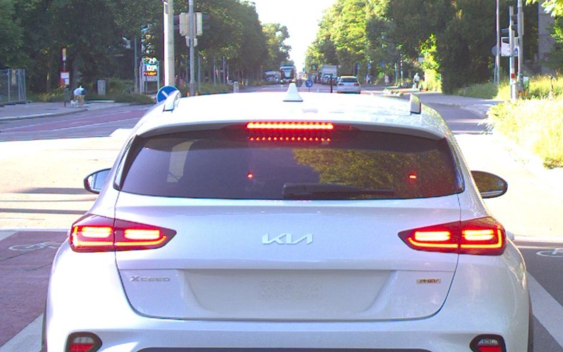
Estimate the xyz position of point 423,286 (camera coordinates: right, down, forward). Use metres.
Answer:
(0.49, 0.38, 6.79)

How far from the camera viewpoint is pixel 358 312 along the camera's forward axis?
674 cm

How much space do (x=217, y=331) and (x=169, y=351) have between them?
0.19 m

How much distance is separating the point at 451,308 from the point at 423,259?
20 cm

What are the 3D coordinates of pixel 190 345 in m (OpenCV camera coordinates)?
(-0.31, 0.57, 6.74)

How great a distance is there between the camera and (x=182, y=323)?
22.3ft

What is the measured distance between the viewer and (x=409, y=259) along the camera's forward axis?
22.3ft

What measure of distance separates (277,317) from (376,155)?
0.73 metres

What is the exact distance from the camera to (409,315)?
6764mm

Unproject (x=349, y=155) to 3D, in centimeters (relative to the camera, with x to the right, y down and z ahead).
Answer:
(24, -7, 702)

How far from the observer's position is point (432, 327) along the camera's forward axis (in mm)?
6764

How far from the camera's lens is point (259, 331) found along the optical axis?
22.1 ft

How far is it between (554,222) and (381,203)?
1484 cm

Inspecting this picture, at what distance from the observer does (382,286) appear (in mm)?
6765

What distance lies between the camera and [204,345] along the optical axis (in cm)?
673

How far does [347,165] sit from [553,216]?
51.1 ft

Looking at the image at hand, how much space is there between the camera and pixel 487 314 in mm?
6834

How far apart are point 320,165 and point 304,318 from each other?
545 millimetres
